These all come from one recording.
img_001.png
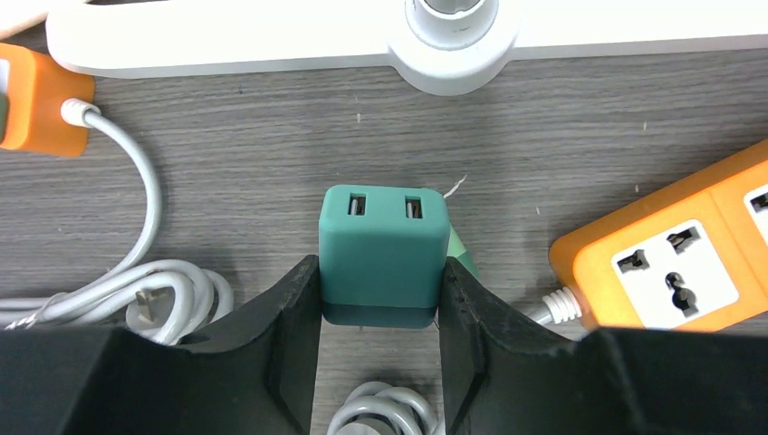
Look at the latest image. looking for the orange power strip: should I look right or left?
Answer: right
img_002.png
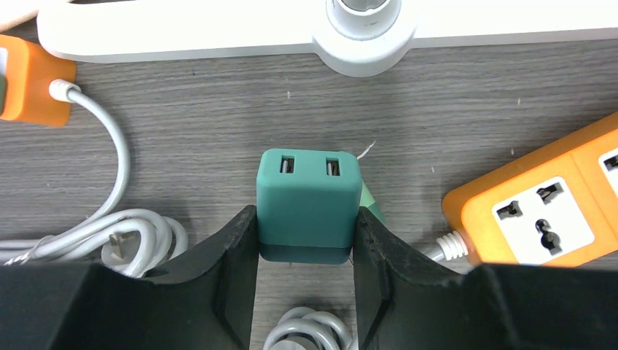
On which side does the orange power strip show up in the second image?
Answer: right
